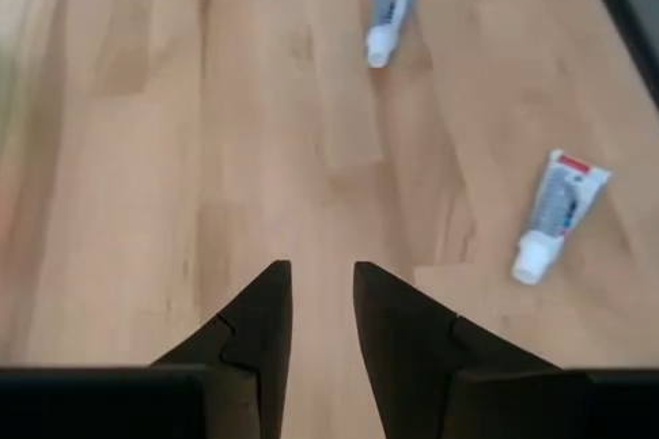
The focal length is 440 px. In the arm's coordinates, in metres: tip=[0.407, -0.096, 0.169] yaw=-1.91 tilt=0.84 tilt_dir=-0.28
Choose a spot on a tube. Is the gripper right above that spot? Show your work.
Tube: pixel (572, 181)
Going straight down, the gripper lands at: (323, 377)
Error right in the image ≈ 0.170 m
Error up in the image ≈ 0.117 m
Image right, in the arm's axes = (cos(yaw), sin(yaw)) = (cos(-1.91), sin(-1.91)) = (-0.333, -0.943)
Image up, in the arm's axes = (-sin(yaw), cos(yaw)) = (0.943, -0.333)
Move = error right · image right + error up · image up = 0.170 · (-0.333, -0.943) + 0.117 · (0.943, -0.333) = (0.054, -0.199) m
New position = tip + move = (0.407, -0.096) + (0.054, -0.199) = (0.461, -0.295) m
Length of the move = √(0.054² + (-0.199)²) = 0.206 m
Lined up (within 0.02 m)? 0.206 ≥ 0.02, so no
